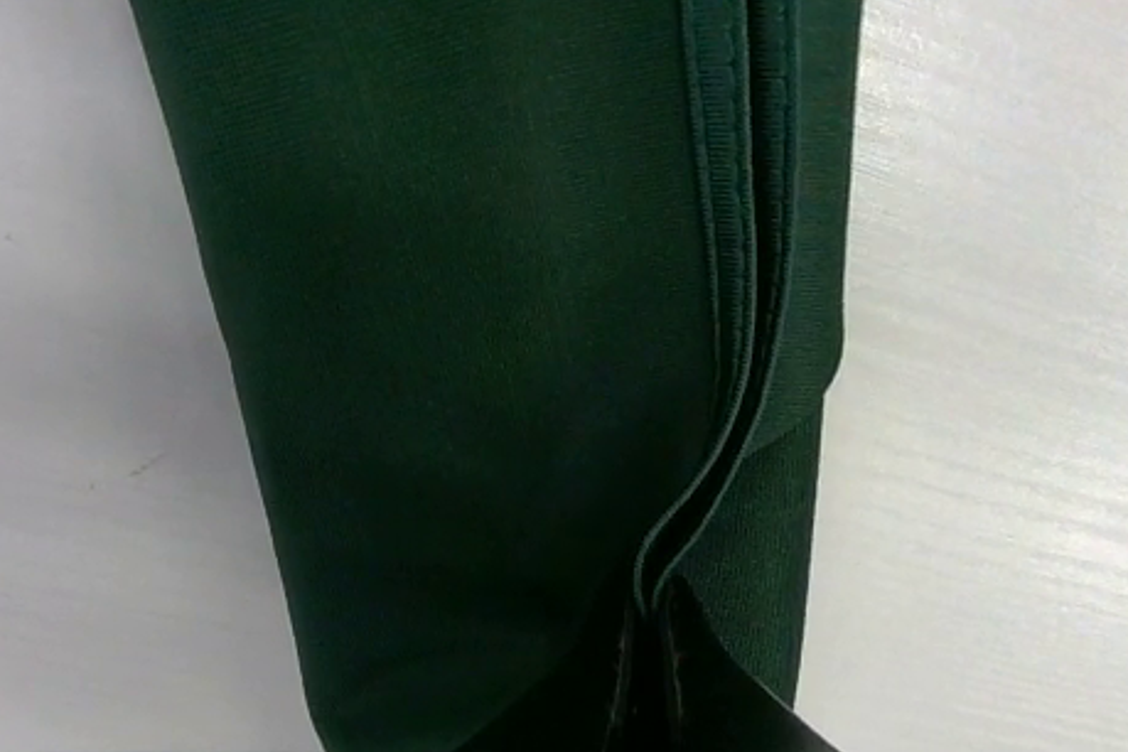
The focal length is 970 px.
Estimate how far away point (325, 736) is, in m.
0.15
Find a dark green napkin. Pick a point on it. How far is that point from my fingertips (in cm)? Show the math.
Where the fingertips would meet: pixel (644, 603), depth ≈ 14.9 cm
Dark green napkin: pixel (512, 146), depth ≈ 11.7 cm
Forward = object depth - fingertip depth = 11.7 - 14.9 = -3.2 cm
Right of the fingertips ≈ -1.5 cm
Down from the fingertips ≈ -5.9 cm
Distance = √(forward² + right² + down²) = √((-3.2)² + (-1.5)² + (-5.9)²) = 6.9 cm
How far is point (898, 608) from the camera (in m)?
0.17
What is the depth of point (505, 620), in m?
0.14
